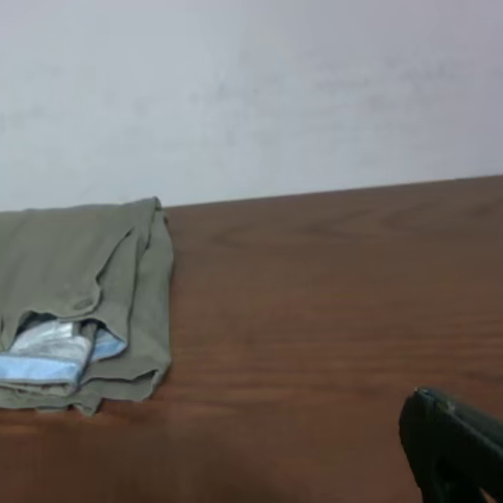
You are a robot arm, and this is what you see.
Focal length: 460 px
Operator: how far from the cloth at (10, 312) are the gripper tips right now
Tell me briefly.
Robot: Approximately 330 mm.
